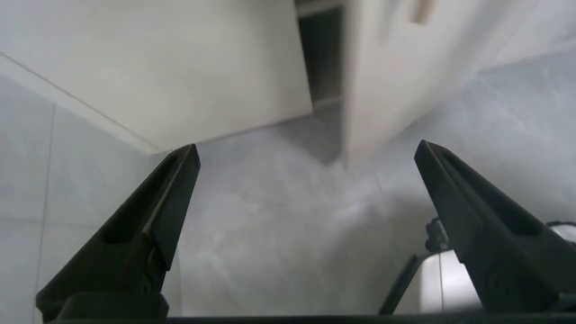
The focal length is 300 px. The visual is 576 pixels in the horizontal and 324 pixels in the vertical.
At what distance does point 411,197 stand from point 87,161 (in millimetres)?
715

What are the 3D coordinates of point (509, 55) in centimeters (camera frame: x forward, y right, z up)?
(65.2, 50.3, 25.3)

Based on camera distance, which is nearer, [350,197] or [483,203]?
[483,203]

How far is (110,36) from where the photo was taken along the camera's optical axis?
39.0 cm

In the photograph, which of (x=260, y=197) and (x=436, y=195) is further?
(x=260, y=197)

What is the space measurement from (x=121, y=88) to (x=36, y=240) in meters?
0.261

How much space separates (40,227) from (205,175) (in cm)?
42.5

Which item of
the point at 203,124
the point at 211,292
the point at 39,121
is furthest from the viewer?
the point at 211,292

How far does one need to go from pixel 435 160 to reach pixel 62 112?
594 mm

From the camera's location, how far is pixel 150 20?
0.381m

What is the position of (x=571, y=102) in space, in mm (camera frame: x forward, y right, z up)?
(728, 718, 164)

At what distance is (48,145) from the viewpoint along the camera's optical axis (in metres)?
0.462

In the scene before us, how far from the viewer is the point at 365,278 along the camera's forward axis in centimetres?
71.0

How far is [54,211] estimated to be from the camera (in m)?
0.454

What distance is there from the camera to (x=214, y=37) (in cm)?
43.2

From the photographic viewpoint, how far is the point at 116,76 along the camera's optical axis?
457mm

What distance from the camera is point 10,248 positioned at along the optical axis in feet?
1.255

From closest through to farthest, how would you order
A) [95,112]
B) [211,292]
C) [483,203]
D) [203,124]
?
[483,203]
[95,112]
[203,124]
[211,292]

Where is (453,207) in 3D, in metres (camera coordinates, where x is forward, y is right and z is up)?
(0.097, 0.055, -0.014)

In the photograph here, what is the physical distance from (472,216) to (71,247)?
57.0cm

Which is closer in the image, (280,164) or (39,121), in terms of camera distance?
(39,121)

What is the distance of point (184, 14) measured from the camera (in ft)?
1.264

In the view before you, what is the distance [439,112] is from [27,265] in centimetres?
90.8
